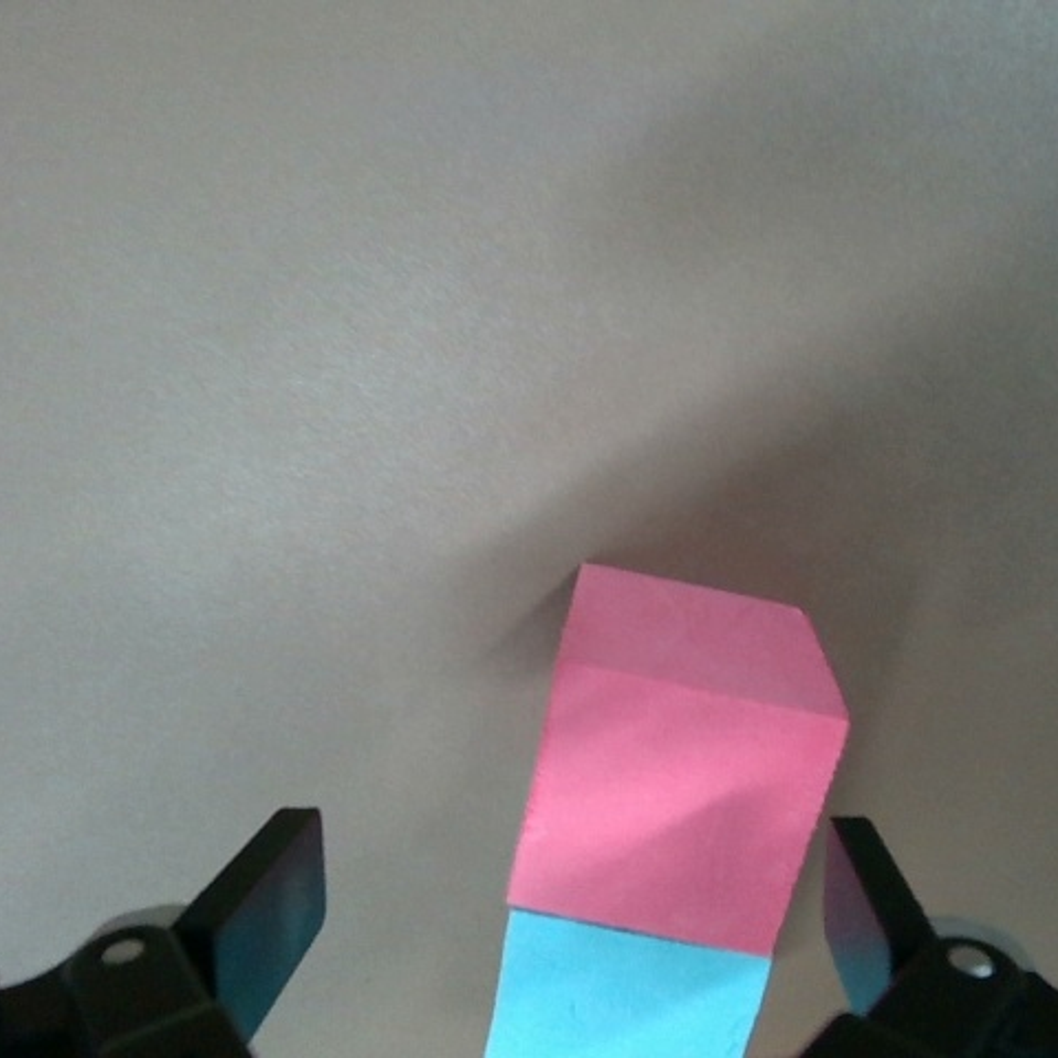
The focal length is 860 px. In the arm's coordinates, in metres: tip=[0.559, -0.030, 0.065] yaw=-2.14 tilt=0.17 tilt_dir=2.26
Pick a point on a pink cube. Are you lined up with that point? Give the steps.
Pink cube: pixel (679, 763)
Going straight down, the gripper lands at: (582, 818)
Error right in the picture ≈ 0.020 m
Error up in the picture ≈ 0.014 m
Picture right, in the arm's axes = (cos(yaw), sin(yaw)) = (cos(-2.14), sin(-2.14)) = (-0.539, -0.842)
Picture up, in the arm's axes = (-sin(yaw), cos(yaw)) = (0.842, -0.539)
Move = error right · picture right + error up · picture up = 0.020 · (-0.539, -0.842) + 0.014 · (0.842, -0.539) = (0.001, -0.024) m
Goal = tip + move = (0.559, -0.030) + (0.001, -0.024) = (0.560, -0.054) m
Distance to move = √(0.001² + (-0.024)²) = 0.024 m
Lined up (within 0.02 m)? 0.024 ≥ 0.02, so no
